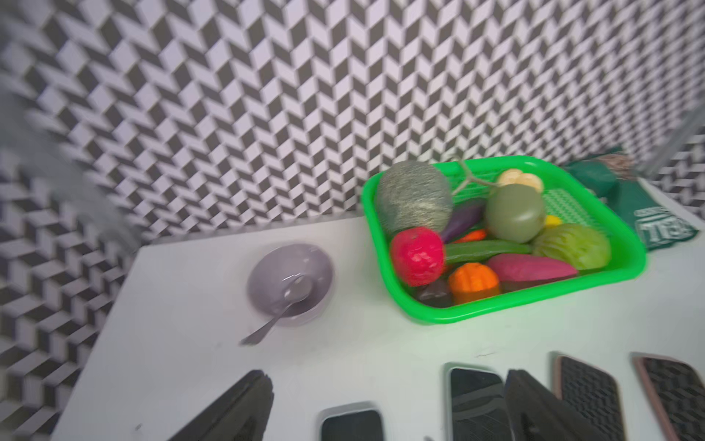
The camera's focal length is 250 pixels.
Q: From this vantage point, how far off is the point at (274,141) (centimetres)?
A: 40.7 centimeters
Q: From this vantage point, how far off is the point at (269,243) (centimetres)?
A: 44.9 centimeters
Q: From this vantage point, how far off is the point at (208,132) (centimetres)?
A: 37.6 centimeters
Q: From this vantage point, how far off is the point at (491,107) (centimetres)?
A: 45.0 centimeters
Q: From this vantage point, how far off is the point at (416,379) (centimetres)?
A: 31.2 centimeters
Q: From this vantage point, how far off is the point at (462,331) (centimetres)?
A: 35.1 centimeters
Q: If I'm looking through this camera, how far away is the point at (339,98) (centimetres)?
A: 38.1 centimeters
Q: If you stretched a string from the point at (208,132) straight to the point at (416,379), how long would it be (centimetres)?
A: 44.4 centimeters
